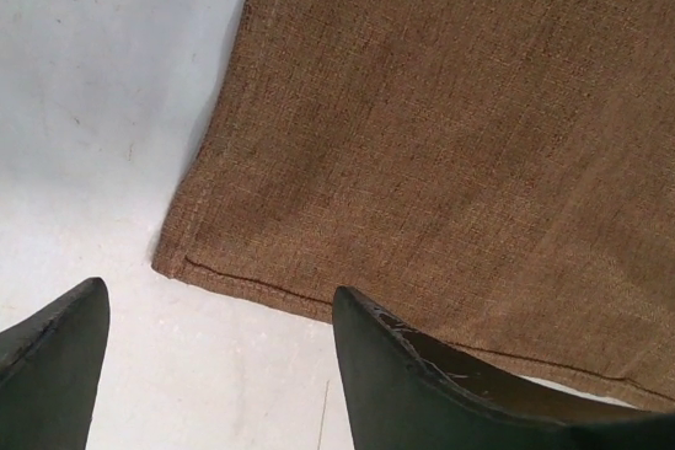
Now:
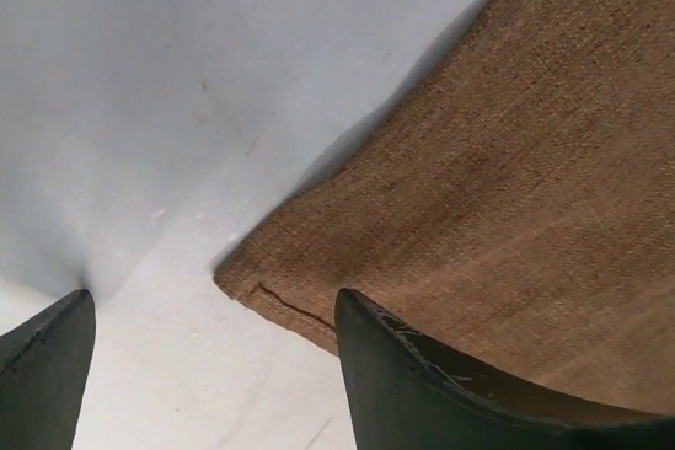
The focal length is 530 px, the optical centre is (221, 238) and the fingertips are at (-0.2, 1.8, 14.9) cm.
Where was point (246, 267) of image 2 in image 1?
[168, 248]
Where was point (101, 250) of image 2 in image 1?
[59, 264]
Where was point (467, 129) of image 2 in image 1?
[290, 88]
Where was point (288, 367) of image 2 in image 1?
[257, 335]
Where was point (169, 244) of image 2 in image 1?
[105, 246]
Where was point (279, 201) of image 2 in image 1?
[173, 188]
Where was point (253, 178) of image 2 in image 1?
[144, 176]
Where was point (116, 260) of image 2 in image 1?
[73, 270]
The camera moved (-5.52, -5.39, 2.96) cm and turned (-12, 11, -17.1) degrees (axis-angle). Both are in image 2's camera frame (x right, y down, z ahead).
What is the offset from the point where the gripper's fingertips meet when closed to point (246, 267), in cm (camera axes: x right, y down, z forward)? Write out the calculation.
In image 1: (168, 248)
Lens distortion: small
Without the rotation = (168, 248) rotated by (12, -11, 17.1) degrees = (77, 102)
Parallax in x = 77 - 246 = -169 px
Pixels from centre = 77 - 221 = -144 px
Depth = (focal length · move right - pixels from centre · move ahead) / parallax = (530 · (-5.52) - (-144) · 2.96) / (-169) = (-2925.6 - (-426.24)) / (-169) = -2499.36 / (-169) = 14.8 cm
Right of the camera = (x - centre x) · depth / focal length = (246 - 221) · 14.8 / 530 = 0.7 cm
Down from the camera = (y - centre y) · depth / focal length = (267 - 238) · 14.8 / 530 = 0.8 cm
Offset = (right, down, depth) - fingertips = (0.7, 0.8, 14.8) - (-0.2, 1.8, 14.9) = (0.9, -1.0, -0.1) cm
Between the fingers? maybe
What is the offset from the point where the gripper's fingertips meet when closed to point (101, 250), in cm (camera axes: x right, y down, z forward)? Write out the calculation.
In image 1: (59, 264)
Lens distortion: small
Without the rotation = (59, 264) rotated by (12, -11, 17.1) degrees = (-48, 80)
Parallax in y = 80 - 250 = -170 px
Pixels from centre = 80 - 238 = -158 px
Depth = (focal length · move down - pixels from centre · move ahead) / parallax = (530 · (-5.39) - (-158) · 2.96) / (-170) = (-2856.7 - (-467.68)) / (-170) = -2389.02 / (-170) = 14.1 cm
Right of the camera = (x - centre x) · depth / focal length = (101 - 221) · 14.1 / 530 = -3.2 cm
Down from the camera = (y - centre y) · depth / focal length = (250 - 238) · 14.1 / 530 = 0.3 cm
Offset = (right, down, depth) - fingertips = (-3.2, 0.3, 14.1) - (-0.2, 1.8, 14.9) = (-3.0, -1.5, -0.8) cm
Between the fingers? maybe
